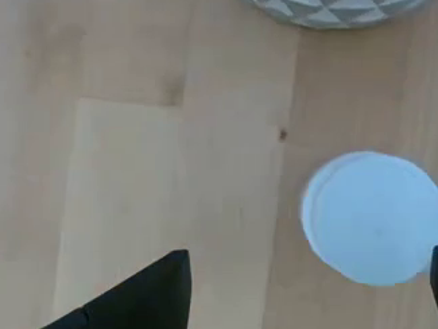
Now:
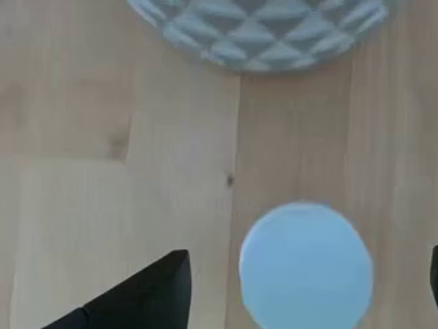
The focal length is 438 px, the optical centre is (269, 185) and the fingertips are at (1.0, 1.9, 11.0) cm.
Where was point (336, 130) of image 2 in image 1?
[390, 90]
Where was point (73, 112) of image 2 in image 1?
[129, 56]
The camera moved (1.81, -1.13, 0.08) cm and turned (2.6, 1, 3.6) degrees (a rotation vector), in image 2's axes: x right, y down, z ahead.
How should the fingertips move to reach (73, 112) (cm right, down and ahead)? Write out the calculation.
Match in image 1: (129, 56)
Lens distortion: small
Corrected for the turn = (129, 56) rotated by (-2.6, -1, -3.6) degrees = (115, 86)
Parallax in x = 115 - 73 = 42 px
Pixels from centre = 115 - 269 = -154 px
Depth = (focal length · move right - pixels from centre · move ahead) / parallax = (438 · 1.81 - (-154) · 0.08) / 42 = (792.78 - (-12.32)) / 42 = 805.1 / 42 = 19.2 cm
Right of the camera = (x - centre x) · depth / focal length = (73 - 269) · 19.2 / 438 = -8.6 cm
Down from the camera = (y - centre y) · depth / focal length = (112 - 185) · 19.2 / 438 = -3.2 cm
Offset = (right, down, depth) - fingertips = (-8.6, -3.2, 19.2) - (1.0, 1.9, 11.0) = (-9.6, -5.1, 8.2) cm
Would closing now pinch that exact spot? no
